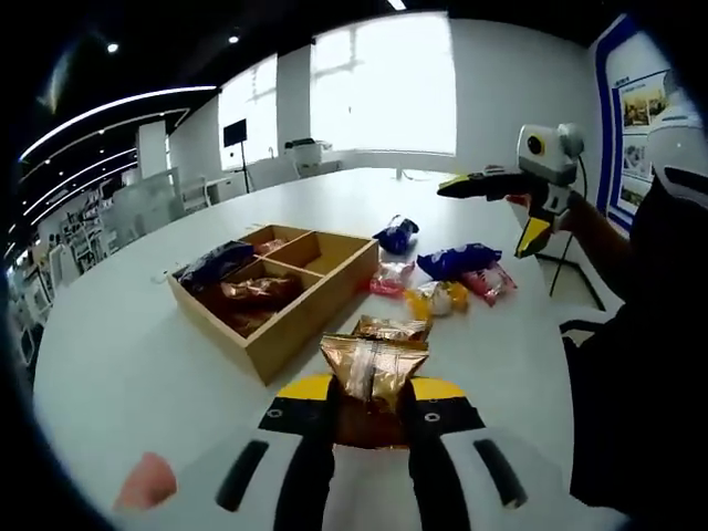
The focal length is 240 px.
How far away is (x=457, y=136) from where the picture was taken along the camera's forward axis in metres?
1.870

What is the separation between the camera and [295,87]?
2.232 m

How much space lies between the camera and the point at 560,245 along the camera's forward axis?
67.29 inches

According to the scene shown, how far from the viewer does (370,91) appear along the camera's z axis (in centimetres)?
200.7

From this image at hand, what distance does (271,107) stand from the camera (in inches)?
100.87

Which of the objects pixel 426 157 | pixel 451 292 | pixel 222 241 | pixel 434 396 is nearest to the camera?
pixel 434 396

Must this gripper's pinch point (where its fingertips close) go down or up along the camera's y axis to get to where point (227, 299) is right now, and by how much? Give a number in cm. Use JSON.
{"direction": "up", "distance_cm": 2.1}

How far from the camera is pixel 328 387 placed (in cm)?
9.2

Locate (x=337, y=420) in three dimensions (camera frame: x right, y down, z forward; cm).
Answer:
(-1.3, 6.9, 8.9)

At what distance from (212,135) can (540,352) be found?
16.575 feet

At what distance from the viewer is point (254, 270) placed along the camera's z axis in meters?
0.242

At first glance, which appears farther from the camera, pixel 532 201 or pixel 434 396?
pixel 532 201

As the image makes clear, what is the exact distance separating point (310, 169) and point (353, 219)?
2012 mm

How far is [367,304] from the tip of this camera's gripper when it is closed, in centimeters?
12.4

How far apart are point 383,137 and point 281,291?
2513 mm

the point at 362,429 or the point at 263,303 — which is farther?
the point at 263,303

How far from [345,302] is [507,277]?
0.204 metres

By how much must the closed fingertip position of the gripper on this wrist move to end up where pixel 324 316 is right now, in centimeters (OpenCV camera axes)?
(-3.7, -0.5, 9.0)

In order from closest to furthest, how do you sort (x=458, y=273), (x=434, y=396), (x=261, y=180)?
(x=434, y=396), (x=458, y=273), (x=261, y=180)

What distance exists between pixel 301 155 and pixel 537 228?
8.085 ft

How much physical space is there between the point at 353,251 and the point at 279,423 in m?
0.253

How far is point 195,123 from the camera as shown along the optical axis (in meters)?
3.200

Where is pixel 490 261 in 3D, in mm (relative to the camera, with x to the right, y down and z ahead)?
(164, -10, 277)

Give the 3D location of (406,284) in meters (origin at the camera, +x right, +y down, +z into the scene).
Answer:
(0.047, 0.019, 0.272)

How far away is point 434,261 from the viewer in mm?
269

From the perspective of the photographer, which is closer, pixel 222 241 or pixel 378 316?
pixel 378 316

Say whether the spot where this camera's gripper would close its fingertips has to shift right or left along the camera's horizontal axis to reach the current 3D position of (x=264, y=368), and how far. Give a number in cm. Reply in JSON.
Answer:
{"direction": "left", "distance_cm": 7.4}
